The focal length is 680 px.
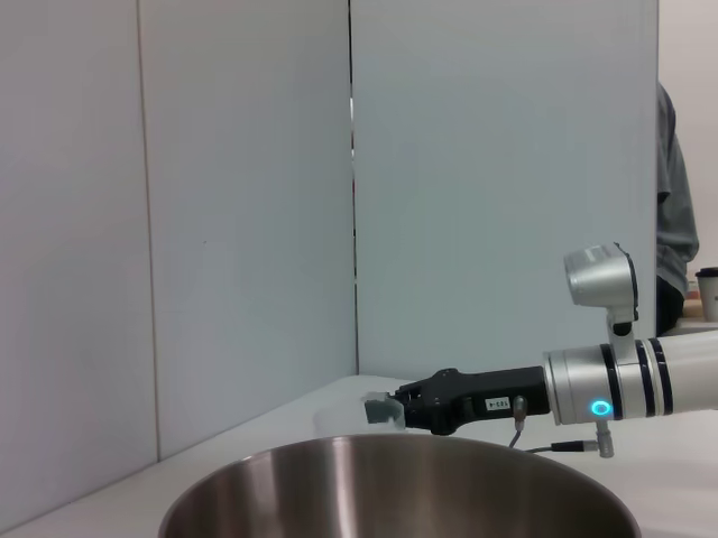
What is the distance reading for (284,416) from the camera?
80.2 cm

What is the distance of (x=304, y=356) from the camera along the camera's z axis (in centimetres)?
89.8

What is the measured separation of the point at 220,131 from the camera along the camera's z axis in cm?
74.5

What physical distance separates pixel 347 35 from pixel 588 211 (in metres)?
0.429

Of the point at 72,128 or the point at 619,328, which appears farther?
the point at 72,128

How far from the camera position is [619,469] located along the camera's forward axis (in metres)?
0.608

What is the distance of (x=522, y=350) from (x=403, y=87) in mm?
401

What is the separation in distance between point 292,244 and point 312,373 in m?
0.178

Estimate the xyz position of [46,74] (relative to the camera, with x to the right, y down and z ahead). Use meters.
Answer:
(-0.243, -0.157, 0.549)

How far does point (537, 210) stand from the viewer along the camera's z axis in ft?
2.924

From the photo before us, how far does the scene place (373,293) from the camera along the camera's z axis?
1.021 metres

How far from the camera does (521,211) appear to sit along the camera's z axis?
902mm

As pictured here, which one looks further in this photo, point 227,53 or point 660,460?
point 227,53

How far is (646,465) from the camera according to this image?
2.017 feet

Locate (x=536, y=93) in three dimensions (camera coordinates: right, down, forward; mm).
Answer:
(237, -228, 879)

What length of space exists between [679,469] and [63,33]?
64.0 centimetres

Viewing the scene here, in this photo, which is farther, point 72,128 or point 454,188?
point 454,188
